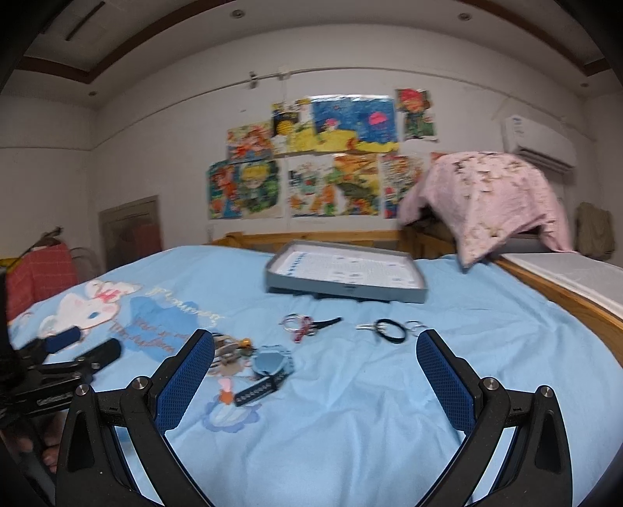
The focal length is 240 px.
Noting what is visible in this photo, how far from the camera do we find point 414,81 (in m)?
1.092

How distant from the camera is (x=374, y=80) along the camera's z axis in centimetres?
113.3

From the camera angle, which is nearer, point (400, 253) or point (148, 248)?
point (400, 253)

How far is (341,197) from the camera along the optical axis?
133.5cm

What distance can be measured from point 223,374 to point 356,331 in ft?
0.716

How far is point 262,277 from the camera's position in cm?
56.4

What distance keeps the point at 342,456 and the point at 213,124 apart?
1.737 meters

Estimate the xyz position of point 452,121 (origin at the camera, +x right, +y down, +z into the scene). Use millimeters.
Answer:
(878, -895, 1125)

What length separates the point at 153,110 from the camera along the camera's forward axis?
131.9 cm

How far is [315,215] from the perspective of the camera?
1377 mm

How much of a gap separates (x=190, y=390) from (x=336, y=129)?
144.6cm

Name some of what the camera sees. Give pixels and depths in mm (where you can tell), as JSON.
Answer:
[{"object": "tray", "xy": [347, 277]}, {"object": "beige bracelet", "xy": [228, 357]}, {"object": "black band", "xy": [389, 332]}, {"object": "red cord", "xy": [300, 326]}, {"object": "bed", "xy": [389, 410], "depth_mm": 190}, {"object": "blue watch", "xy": [271, 361], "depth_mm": 297}]

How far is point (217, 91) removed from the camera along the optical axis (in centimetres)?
125.0

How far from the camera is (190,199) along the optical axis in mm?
1448

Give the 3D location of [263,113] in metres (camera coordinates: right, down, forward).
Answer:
(-0.310, -0.933, 1.265)

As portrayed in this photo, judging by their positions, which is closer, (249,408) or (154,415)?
(154,415)

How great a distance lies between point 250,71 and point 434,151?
51.39 inches

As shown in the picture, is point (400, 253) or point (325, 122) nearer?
point (400, 253)
